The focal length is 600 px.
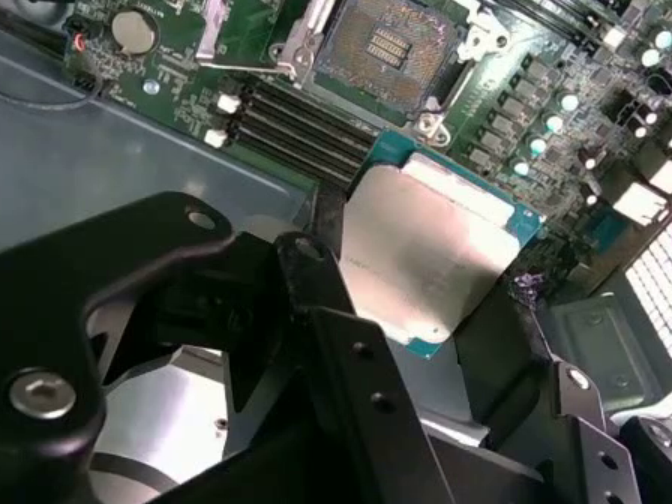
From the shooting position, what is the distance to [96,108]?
315 mm

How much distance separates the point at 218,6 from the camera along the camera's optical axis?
241mm

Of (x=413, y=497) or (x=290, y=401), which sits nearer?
(x=413, y=497)

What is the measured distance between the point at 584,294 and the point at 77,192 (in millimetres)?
264

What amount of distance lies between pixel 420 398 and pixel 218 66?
0.615ft

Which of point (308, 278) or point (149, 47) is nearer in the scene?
point (308, 278)

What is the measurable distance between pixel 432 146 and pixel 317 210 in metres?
0.202

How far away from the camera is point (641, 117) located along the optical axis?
295 millimetres

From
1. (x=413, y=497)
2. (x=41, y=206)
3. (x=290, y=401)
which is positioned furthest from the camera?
(x=41, y=206)

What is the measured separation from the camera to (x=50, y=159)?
26.6cm

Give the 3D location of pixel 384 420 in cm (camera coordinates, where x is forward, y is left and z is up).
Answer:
(7.3, -0.6, -2.1)

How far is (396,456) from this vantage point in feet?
0.222

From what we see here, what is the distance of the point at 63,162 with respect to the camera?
26.8 centimetres

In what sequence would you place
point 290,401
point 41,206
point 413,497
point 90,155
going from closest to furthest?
1. point 413,497
2. point 290,401
3. point 41,206
4. point 90,155

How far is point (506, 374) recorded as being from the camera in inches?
4.95

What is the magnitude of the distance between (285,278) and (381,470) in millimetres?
42

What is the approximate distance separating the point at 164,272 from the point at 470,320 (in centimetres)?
8.2

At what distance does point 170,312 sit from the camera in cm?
10.1

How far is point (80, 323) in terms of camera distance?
7.2 cm

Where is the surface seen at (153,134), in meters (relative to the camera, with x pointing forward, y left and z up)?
(0.321, 0.095, 0.061)

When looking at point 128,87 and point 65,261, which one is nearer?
point 65,261

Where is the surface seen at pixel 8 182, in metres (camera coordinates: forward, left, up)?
(0.243, 0.129, 0.027)

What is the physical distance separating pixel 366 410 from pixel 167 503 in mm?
25
